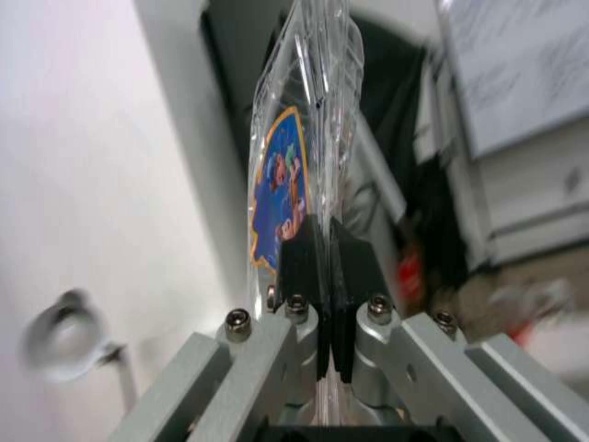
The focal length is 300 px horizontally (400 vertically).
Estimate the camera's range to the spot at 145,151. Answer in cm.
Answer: In this image, the depth of the spot at 145,151 is roughly 73.7 cm.
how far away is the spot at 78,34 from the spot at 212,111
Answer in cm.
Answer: The spot at 78,34 lies at a distance from the spot at 212,111 of about 33.7 cm.
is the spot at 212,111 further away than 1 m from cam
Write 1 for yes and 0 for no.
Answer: 0
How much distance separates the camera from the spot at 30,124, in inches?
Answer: The spot at 30,124 sits 33.1 in from the camera.
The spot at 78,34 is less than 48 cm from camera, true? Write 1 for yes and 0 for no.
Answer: 0
